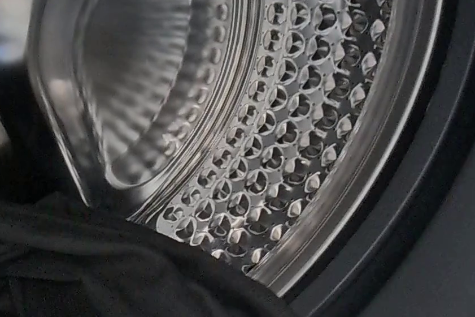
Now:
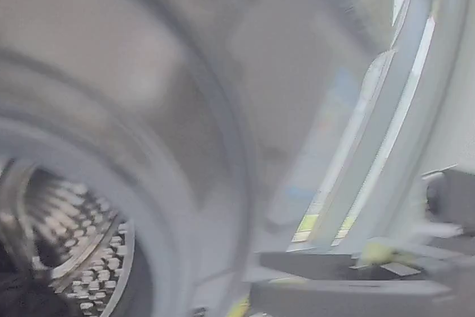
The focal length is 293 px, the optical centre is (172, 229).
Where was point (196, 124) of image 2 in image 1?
out of view
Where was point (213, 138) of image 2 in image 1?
out of view
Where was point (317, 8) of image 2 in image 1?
out of view
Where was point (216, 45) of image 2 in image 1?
out of view
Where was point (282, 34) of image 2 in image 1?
out of view
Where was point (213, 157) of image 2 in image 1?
out of view
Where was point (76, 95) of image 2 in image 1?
out of view
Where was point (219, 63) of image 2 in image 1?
out of view
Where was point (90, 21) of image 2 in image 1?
out of view
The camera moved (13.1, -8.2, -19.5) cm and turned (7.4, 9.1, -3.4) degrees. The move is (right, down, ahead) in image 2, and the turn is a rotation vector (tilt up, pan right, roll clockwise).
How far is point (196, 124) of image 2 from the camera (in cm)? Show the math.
Same point in image 1: out of view, so can't triangulate
Estimated depth: about 15.6 cm
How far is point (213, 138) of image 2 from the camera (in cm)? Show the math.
Same point in image 1: out of view, so can't triangulate
Estimated depth: about 16.8 cm
